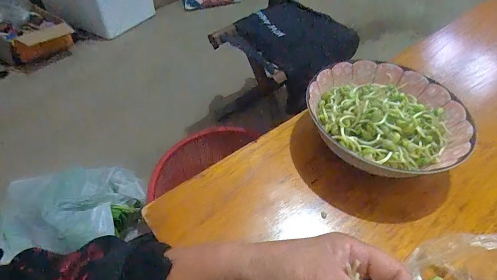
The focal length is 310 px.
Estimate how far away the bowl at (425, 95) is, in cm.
35.3
